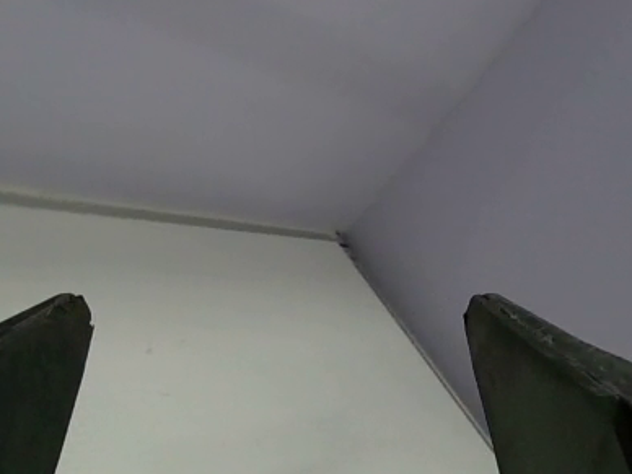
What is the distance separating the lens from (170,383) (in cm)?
59.5

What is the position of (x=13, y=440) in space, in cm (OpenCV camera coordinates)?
(-5.4, 3.6, 11.1)

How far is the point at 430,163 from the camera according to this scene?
1.037 meters

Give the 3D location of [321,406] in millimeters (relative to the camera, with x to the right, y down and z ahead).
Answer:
(6, 189, 711)

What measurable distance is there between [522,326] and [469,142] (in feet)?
2.994

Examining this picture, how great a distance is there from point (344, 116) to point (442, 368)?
1.363 feet

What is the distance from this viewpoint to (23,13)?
56.3 cm

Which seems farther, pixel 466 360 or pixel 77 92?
pixel 466 360

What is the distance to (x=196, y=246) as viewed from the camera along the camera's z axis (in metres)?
0.801

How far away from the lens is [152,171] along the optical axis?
78.6 cm

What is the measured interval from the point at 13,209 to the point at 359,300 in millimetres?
503

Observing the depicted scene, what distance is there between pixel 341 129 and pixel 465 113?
0.717 ft

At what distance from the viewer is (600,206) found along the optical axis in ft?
2.818

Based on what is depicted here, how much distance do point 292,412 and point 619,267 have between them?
1.556 ft

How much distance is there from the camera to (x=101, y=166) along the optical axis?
737 mm

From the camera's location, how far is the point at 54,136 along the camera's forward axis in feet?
2.209

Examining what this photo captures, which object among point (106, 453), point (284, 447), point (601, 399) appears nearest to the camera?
point (601, 399)

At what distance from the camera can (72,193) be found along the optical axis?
741 mm

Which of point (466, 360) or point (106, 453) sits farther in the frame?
point (466, 360)

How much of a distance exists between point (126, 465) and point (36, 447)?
1.372 ft

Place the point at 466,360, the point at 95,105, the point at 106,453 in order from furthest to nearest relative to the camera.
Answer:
1. the point at 466,360
2. the point at 95,105
3. the point at 106,453

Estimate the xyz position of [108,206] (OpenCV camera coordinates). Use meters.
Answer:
(-0.254, -0.038, 0.773)

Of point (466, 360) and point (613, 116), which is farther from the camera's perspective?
point (466, 360)
